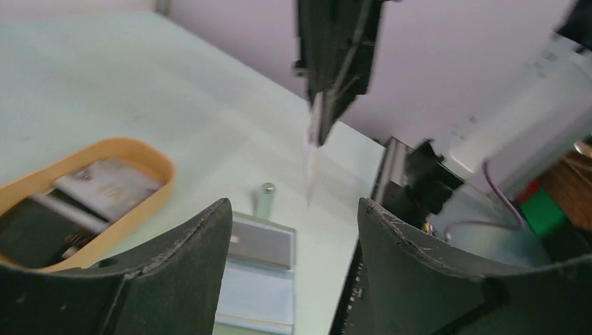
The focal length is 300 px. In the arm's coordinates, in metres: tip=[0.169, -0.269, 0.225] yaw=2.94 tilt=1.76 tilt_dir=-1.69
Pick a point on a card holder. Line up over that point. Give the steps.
Card holder: pixel (126, 149)
Going straight down, the gripper lands: below the picture
Error right in the picture ≈ -0.160 m
Error up in the picture ≈ 0.203 m
Picture right, in the arm's axes = (cos(yaw), sin(yaw)) = (cos(2.94), sin(2.94)) = (-0.980, 0.200)
Picture up, in the arm's axes = (-sin(yaw), cos(yaw)) = (-0.200, -0.980)
Move = error right × picture right + error up × picture up = -0.160 × (-0.980, 0.200) + 0.203 × (-0.200, -0.980) = (0.116, -0.231) m
New position = tip + move = (0.169, -0.269) + (0.116, -0.231) = (0.285, -0.500) m
Length of the move = √(0.116² + (-0.231)²) = 0.258 m
Lined up to begin with (within 0.02 m)? 0.258 ≥ 0.02, so no
